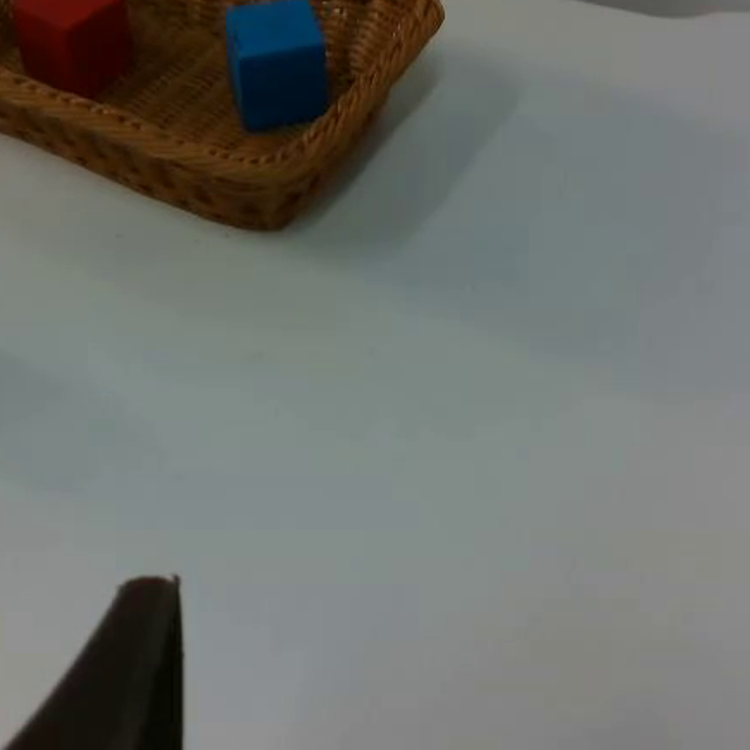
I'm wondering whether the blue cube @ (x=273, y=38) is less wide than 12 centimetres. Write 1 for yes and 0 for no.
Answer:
1
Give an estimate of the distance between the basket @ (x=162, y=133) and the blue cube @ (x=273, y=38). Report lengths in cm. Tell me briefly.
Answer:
Straight-line distance, the basket @ (x=162, y=133) to the blue cube @ (x=273, y=38): 9.7 centimetres.
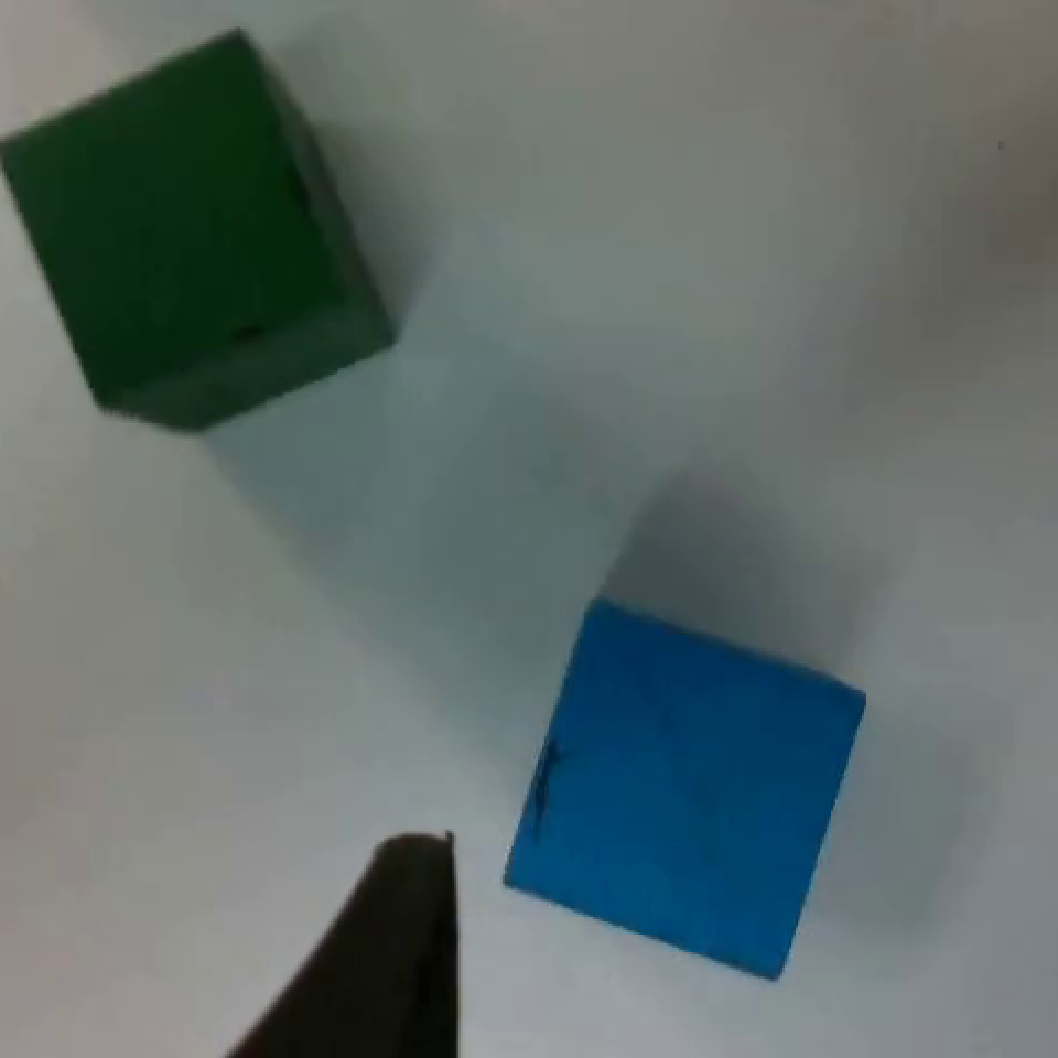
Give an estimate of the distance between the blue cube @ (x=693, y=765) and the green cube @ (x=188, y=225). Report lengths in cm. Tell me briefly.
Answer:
Straight-line distance, the blue cube @ (x=693, y=765) to the green cube @ (x=188, y=225): 12.6 centimetres.
